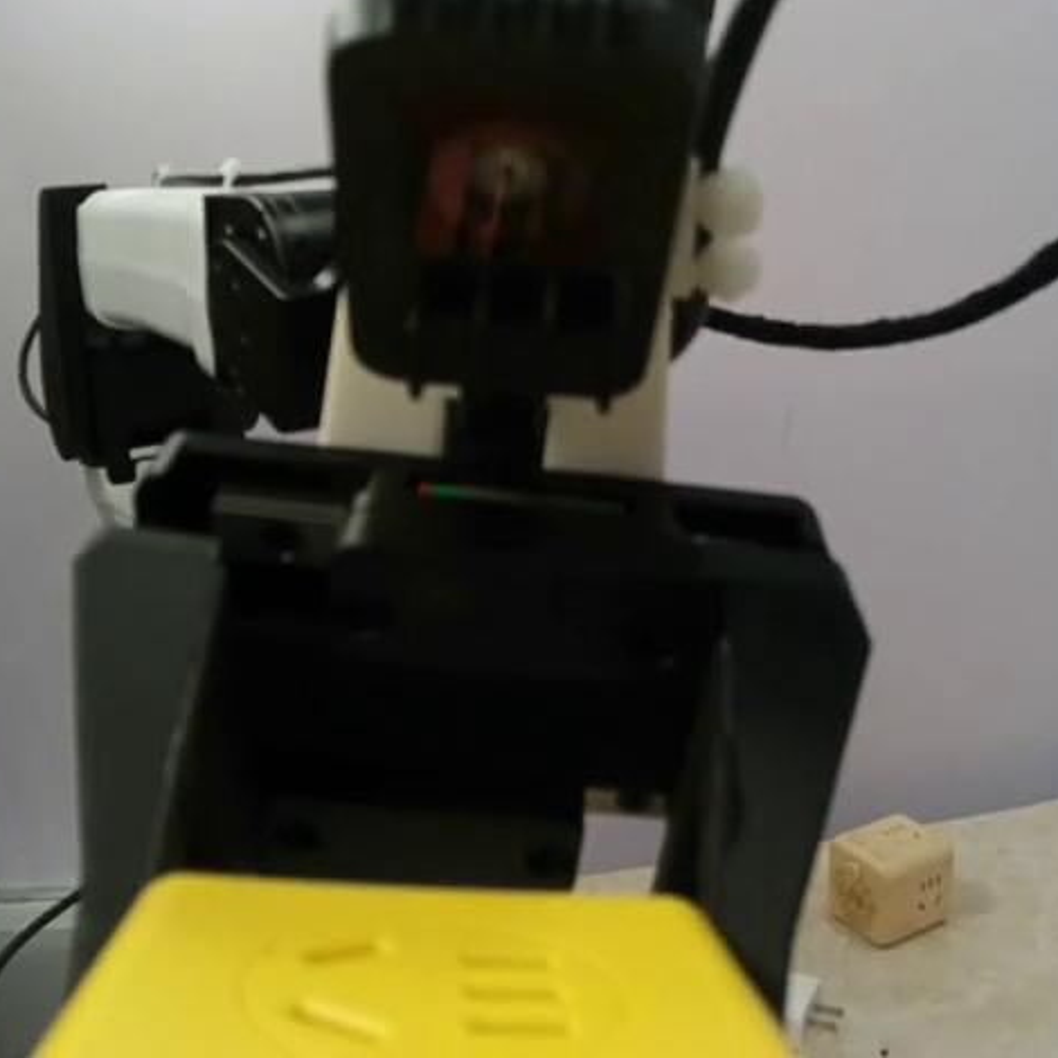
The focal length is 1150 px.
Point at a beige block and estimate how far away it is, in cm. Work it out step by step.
Pixel: (892, 879)
Edge pixels: (827, 881), (951, 881)
Apparent span = 951 - 827 = 124 px
Real span ≈ 7.6 cm
Distance from the camera = focal length * real span / apparent span = 1150 * 7.6 / 124 = 70.5 cm
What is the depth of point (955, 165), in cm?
74.6
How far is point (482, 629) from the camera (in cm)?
15.1
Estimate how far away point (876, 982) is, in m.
0.628
